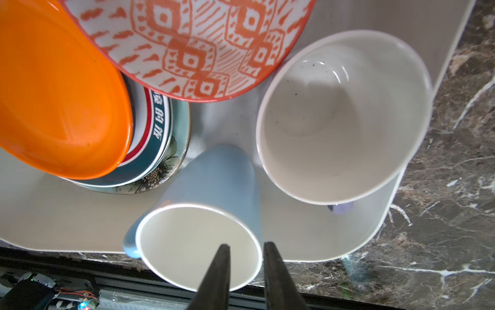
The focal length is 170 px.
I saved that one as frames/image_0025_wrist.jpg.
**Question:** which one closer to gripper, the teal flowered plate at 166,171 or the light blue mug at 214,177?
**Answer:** The light blue mug.

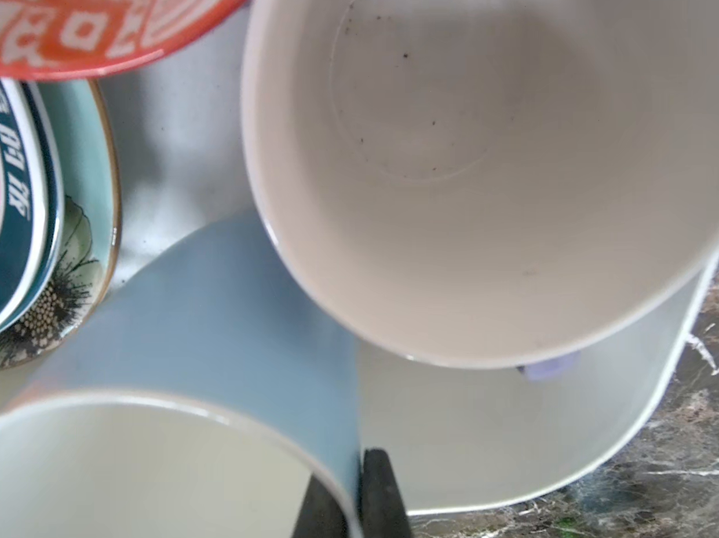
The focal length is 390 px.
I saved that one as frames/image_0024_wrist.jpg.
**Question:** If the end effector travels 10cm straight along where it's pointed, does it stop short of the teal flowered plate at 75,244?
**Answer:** No.

